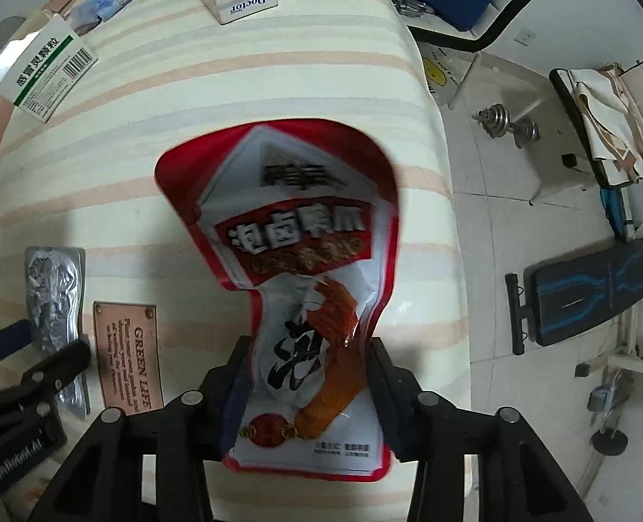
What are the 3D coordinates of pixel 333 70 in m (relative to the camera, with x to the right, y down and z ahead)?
(0.008, -0.115, 0.142)

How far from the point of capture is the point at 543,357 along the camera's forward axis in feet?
2.778

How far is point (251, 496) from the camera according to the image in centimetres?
11.6

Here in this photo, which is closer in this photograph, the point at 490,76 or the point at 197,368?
the point at 197,368

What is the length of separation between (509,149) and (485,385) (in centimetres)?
95.4

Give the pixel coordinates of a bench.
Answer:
(588, 290)

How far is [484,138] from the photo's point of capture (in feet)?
3.101

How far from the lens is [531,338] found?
83.5 cm

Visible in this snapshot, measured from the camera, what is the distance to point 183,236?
12.9 cm

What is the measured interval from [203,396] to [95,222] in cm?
13.0

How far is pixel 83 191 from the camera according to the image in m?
0.129

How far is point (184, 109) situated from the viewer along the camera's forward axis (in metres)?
0.136

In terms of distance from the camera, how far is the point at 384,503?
0.118 m

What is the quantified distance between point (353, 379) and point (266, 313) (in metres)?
0.044

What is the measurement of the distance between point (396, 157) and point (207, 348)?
13.6 centimetres

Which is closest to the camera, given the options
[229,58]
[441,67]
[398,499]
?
[398,499]

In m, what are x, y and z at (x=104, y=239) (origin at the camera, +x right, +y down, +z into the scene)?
(-0.123, -0.014, 0.127)

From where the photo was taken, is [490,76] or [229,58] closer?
[229,58]
